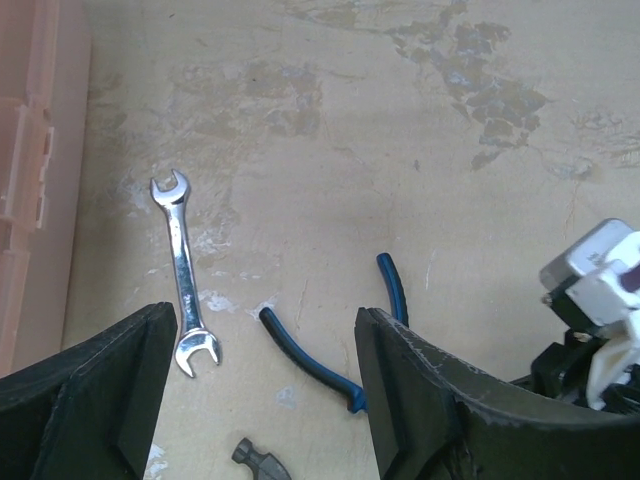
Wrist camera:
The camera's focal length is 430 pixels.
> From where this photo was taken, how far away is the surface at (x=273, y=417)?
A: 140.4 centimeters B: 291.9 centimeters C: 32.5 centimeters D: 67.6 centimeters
C: 32.5 centimeters
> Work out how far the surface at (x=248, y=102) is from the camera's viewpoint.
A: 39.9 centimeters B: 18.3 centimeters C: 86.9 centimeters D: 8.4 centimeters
A: 39.9 centimeters
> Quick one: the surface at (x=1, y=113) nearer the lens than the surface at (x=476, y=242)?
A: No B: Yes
B: Yes
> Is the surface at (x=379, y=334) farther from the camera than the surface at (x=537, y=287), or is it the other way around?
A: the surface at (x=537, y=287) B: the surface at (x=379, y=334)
A: the surface at (x=537, y=287)
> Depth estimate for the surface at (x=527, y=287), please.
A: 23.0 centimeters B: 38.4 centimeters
B: 38.4 centimeters
